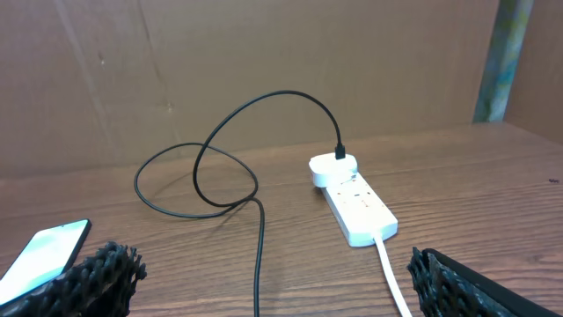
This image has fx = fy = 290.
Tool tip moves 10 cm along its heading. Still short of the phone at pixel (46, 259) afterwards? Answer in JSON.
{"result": true}
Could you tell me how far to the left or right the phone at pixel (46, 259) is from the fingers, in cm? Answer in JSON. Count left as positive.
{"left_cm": 30.4}
